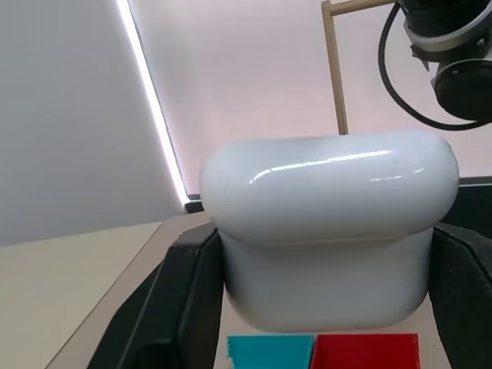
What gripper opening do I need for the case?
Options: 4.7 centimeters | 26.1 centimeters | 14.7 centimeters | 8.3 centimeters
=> 4.7 centimeters
